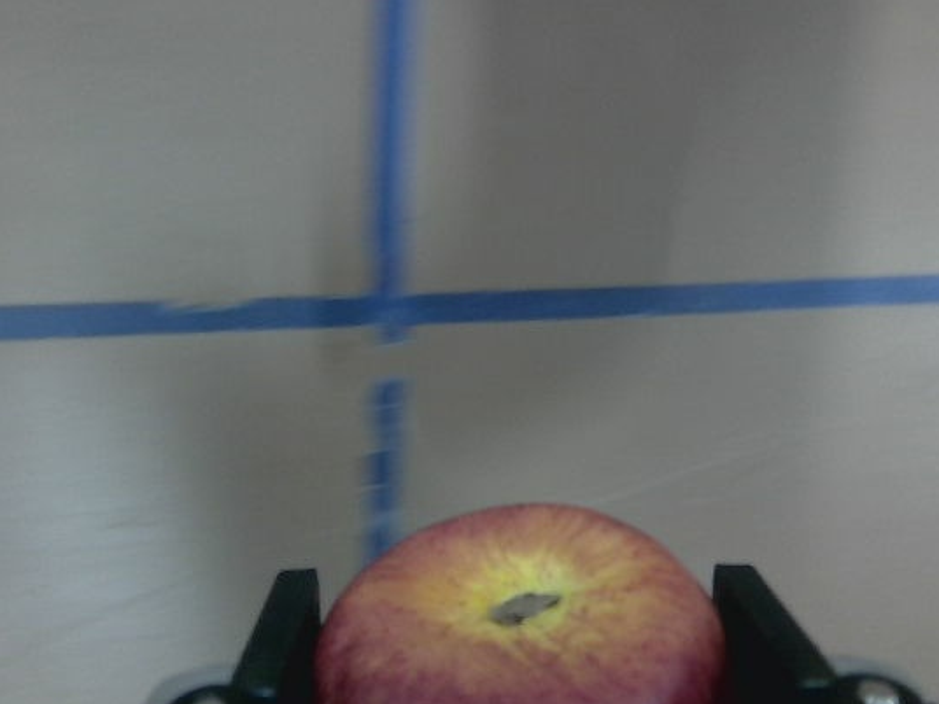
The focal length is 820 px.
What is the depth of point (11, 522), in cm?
26.0
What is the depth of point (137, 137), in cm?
23.2
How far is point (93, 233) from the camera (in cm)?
23.8
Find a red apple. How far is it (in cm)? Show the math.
Location: (528, 612)
Edges: (330, 613), (715, 613)
Size in the image = 715 - 330 = 385 px
Actual size ≈ 6.5 cm
Depth = focal length * actual size / size in the image = 820 * 6.5 / 385 = 13.8 cm
